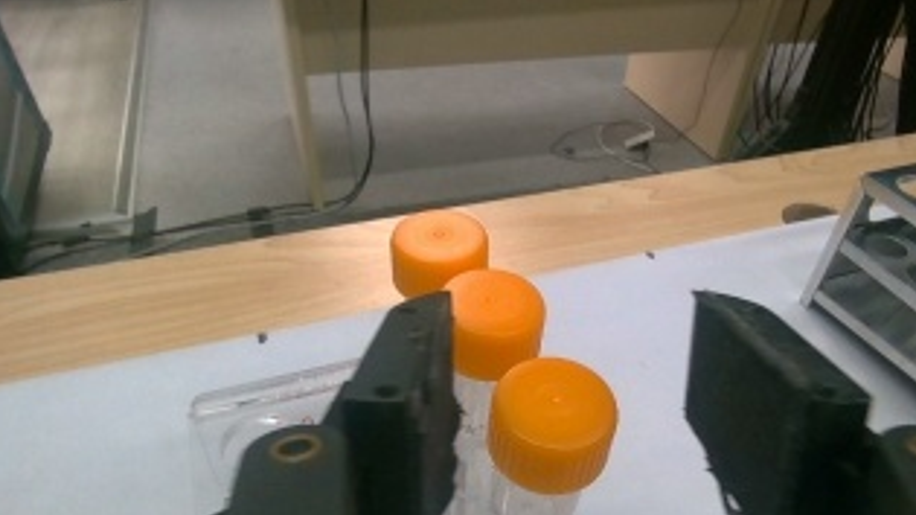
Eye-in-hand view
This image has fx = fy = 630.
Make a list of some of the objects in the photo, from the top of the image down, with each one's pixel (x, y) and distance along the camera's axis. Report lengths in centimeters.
orange-capped plastic tube: [428, 248]; 12.9 cm
orange-capped plastic tube: [498, 318]; 11.5 cm
orange-capped plastic tube: [553, 423]; 9.8 cm

